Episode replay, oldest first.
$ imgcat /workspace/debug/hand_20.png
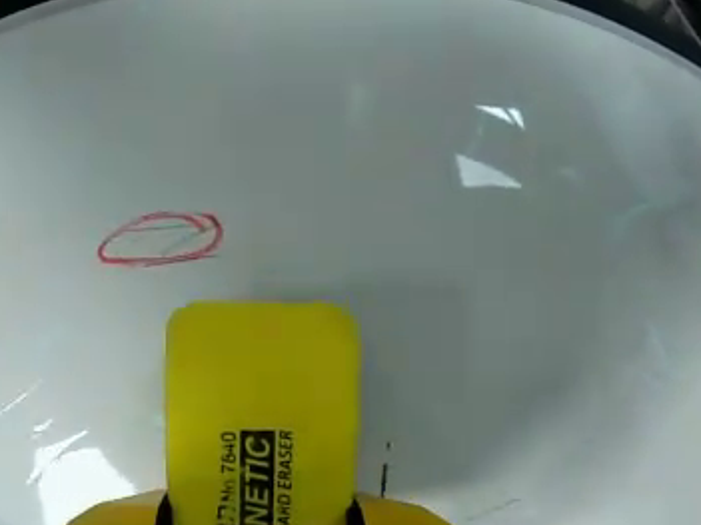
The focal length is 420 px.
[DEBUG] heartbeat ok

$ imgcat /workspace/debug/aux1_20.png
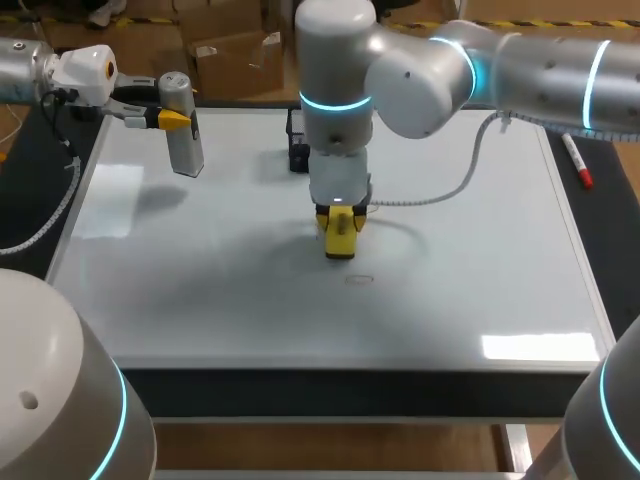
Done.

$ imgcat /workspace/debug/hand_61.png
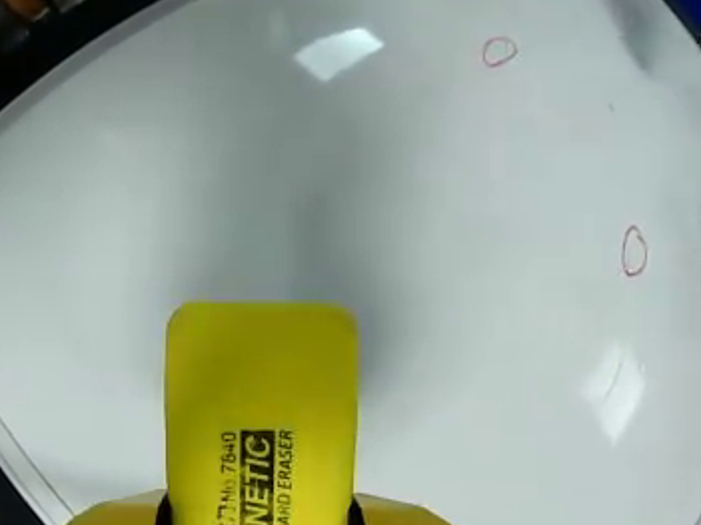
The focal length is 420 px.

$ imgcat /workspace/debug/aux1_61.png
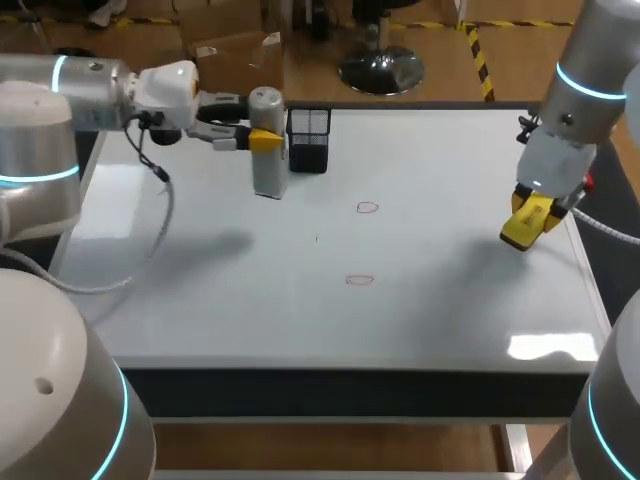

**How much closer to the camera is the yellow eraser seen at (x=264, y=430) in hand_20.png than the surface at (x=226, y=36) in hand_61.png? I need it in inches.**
4.8 inches

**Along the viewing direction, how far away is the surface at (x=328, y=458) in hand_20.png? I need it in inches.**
~3.4 inches

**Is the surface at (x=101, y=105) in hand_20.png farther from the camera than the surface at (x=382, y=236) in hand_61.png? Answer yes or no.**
No

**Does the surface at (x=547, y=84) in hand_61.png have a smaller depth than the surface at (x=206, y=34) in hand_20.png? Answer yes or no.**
No

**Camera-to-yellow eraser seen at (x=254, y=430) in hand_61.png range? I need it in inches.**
~3.3 inches

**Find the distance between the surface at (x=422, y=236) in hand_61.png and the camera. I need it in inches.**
~8.1 inches

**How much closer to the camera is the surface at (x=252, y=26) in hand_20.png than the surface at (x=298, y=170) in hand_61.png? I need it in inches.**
1.3 inches

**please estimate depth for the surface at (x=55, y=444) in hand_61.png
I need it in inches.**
~5.6 inches

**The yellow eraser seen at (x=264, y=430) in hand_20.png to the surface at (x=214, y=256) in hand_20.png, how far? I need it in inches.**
~2.7 inches

